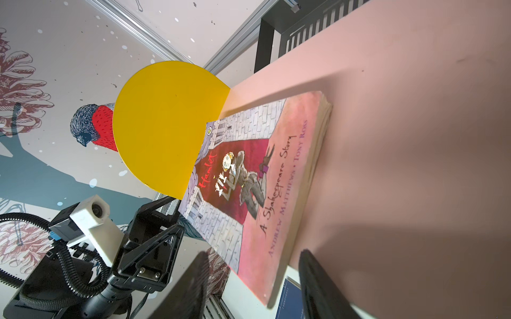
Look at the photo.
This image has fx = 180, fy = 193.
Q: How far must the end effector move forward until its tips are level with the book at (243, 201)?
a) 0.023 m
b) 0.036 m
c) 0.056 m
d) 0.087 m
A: c)
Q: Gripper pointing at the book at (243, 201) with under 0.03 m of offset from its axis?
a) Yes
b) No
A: a)
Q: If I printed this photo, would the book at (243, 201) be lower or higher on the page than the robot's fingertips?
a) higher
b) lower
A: a)
